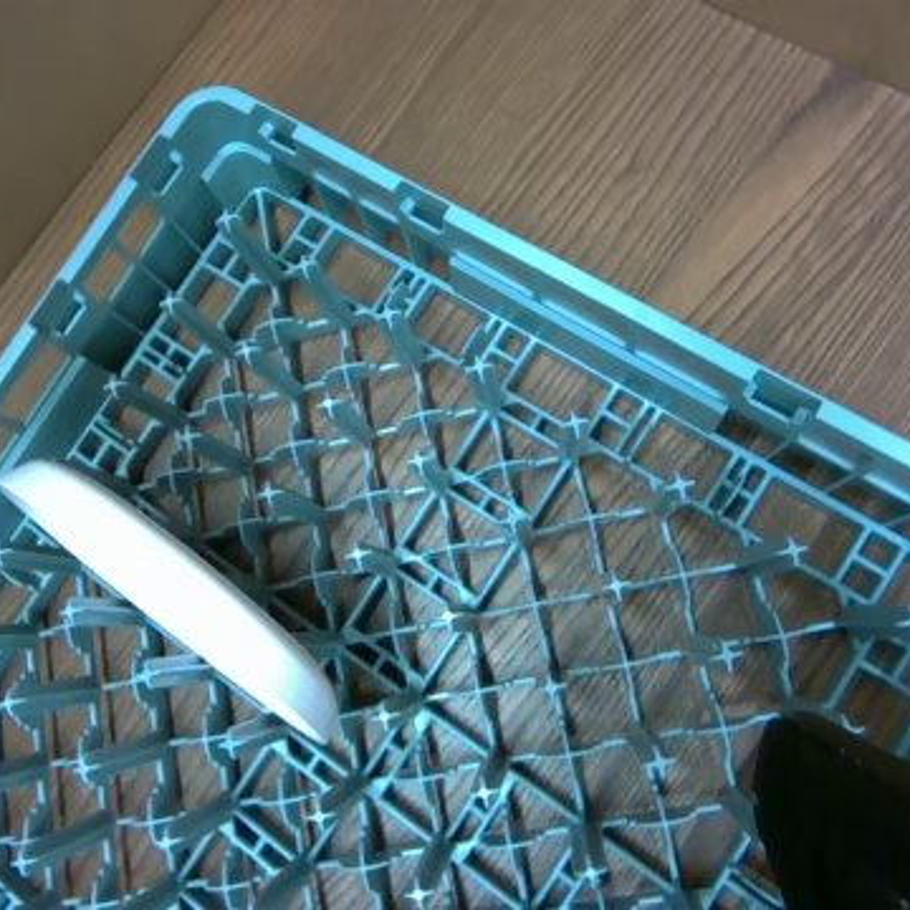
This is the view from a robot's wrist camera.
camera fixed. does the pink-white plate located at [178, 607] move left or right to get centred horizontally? right
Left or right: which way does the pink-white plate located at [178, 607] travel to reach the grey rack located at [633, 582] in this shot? right
